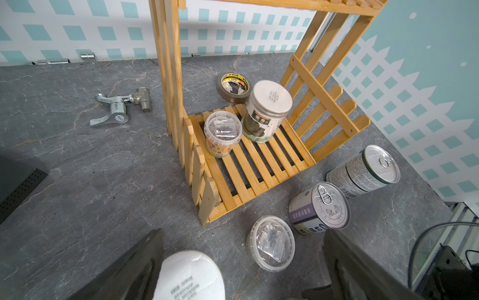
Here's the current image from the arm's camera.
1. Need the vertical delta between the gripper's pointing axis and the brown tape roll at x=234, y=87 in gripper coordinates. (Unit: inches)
0.4 inches up
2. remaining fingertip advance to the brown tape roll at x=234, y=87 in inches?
about 17.2 inches
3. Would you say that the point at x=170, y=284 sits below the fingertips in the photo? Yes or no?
yes
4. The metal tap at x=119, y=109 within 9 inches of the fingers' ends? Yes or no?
no
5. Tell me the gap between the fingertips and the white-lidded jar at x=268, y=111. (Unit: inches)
about 9.6 inches
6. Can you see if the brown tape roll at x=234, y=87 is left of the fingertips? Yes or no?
yes
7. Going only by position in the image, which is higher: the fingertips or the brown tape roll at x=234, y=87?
the brown tape roll at x=234, y=87
